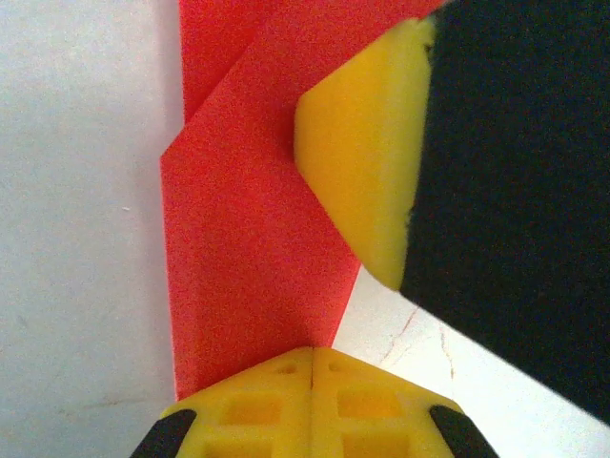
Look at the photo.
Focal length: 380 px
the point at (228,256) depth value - 7.6 cm
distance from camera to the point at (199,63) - 6.5 cm
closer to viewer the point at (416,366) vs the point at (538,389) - the point at (416,366)
